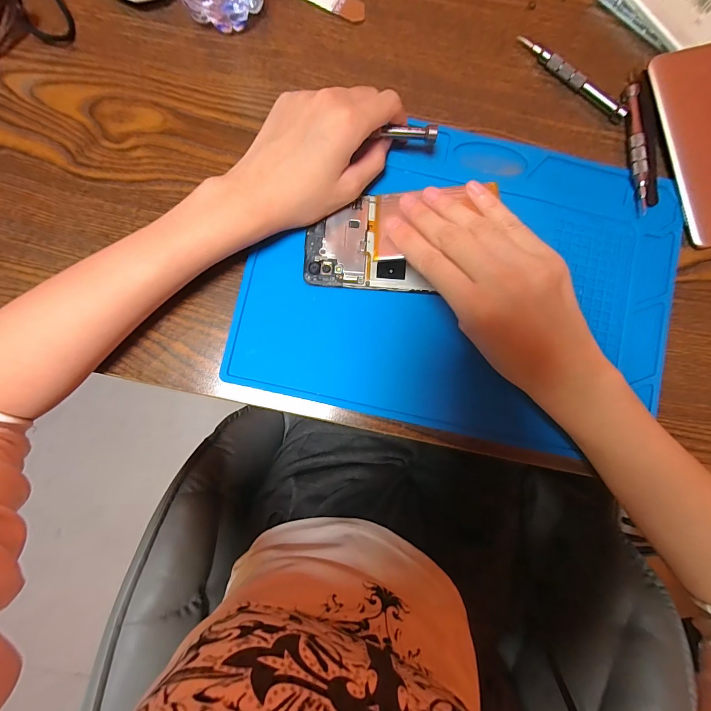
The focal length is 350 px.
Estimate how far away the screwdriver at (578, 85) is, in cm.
27.7
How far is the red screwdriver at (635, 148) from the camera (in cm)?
27.2
